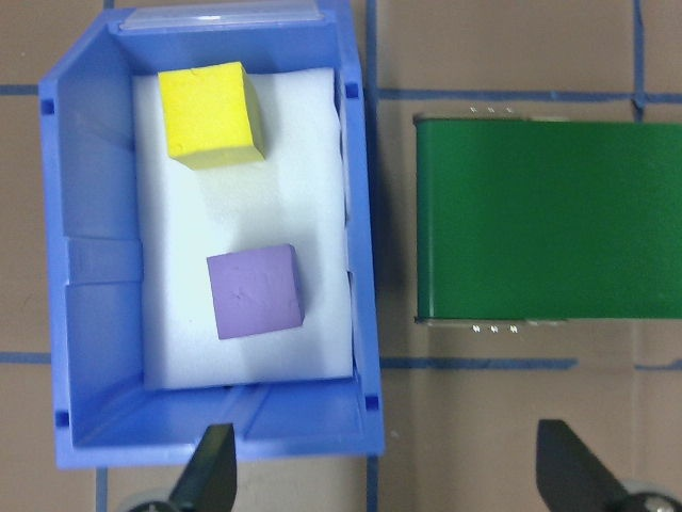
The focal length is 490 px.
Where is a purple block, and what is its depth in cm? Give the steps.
Location: (254, 289)
Endpoints: (212, 297), (298, 286)
Size in pixels = sqrt((298 - 212)^2 + (297 - 286)^2) = 87 px
Physical size ≈ 6.5 cm
Depth = focal length * physical size / size in pixels = 490 * 6.5 / 87 = 36.6 cm
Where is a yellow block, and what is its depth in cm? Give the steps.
Location: (211, 111)
Endpoints: (204, 67), (218, 166)
Size in pixels = sqrt((218 - 204)^2 + (166 - 67)^2) = 100 px
Physical size ≈ 7.8 cm
Depth = focal length * physical size / size in pixels = 490 * 7.8 / 100 = 38.2 cm
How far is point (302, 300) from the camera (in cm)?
41.4
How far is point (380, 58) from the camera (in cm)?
45.0
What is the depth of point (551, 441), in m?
0.129
